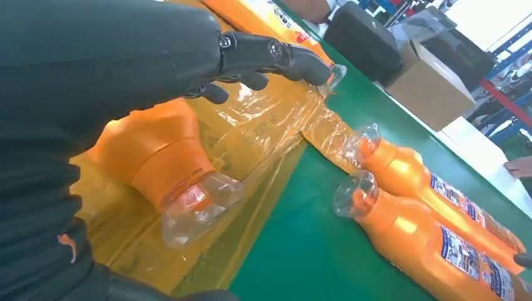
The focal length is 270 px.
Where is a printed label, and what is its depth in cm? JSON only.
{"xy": [442, 187], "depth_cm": 37.0}
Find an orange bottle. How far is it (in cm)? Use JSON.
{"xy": [394, 162], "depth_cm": 36.1}
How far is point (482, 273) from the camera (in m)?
0.29
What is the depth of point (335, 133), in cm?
43.8
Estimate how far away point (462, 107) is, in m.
0.71
